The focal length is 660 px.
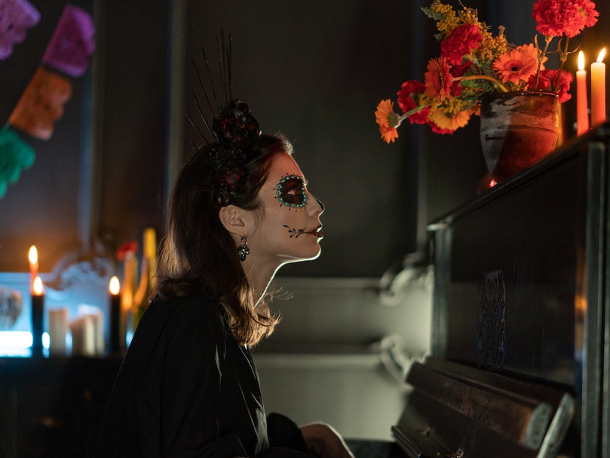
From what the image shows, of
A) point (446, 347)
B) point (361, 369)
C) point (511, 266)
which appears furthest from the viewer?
point (361, 369)

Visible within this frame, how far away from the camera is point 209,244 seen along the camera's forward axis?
163 cm

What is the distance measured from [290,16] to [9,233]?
166 centimetres

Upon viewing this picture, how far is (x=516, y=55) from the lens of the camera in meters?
1.45

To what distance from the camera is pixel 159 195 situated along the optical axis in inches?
115

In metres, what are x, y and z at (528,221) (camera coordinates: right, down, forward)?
(0.43, -0.01, 1.27)

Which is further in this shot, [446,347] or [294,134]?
[294,134]

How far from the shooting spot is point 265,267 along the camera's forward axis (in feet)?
5.64

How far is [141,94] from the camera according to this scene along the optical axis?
3124mm

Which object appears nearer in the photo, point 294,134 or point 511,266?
point 511,266

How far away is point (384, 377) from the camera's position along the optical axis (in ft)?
9.81

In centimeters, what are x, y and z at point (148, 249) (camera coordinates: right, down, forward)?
(-70, 9, 295)

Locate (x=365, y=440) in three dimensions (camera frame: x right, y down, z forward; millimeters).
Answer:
(177, 619, 1922)

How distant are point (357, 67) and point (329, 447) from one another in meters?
1.87

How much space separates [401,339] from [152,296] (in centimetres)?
162

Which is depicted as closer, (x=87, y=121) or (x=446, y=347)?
(x=446, y=347)

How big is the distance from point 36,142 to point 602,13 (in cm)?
245

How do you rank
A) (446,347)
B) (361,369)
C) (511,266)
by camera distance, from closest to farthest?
(511,266) < (446,347) < (361,369)

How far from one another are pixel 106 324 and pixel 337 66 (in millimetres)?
1619

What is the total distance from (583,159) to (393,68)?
7.31 feet

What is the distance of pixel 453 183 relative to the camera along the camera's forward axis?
310cm

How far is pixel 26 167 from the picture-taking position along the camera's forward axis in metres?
3.11

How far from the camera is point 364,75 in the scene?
3.11 metres
